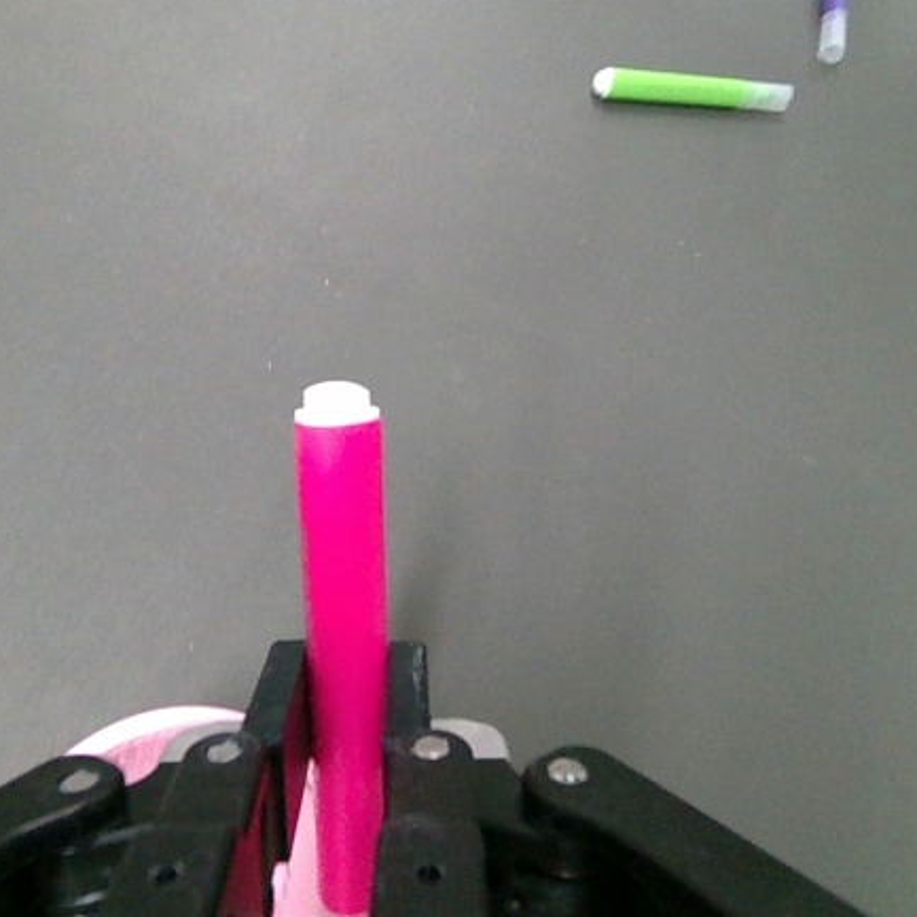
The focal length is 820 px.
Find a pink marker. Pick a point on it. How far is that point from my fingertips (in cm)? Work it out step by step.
Where the fingertips would meet: pixel (351, 728), depth ≈ 16.4 cm
Pink marker: pixel (344, 621), depth ≈ 14.4 cm
Forward = object depth - fingertip depth = 14.4 - 16.4 = -2.0 cm
Right of the fingertips ≈ 0.0 cm
Down from the fingertips ≈ -2.7 cm
Distance = √(forward² + right² + down²) = √((-2.0)² + 0.0² + (-2.7)²) = 3.4 cm
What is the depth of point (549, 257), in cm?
41.2
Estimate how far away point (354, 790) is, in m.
0.153
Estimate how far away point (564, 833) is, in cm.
10.4
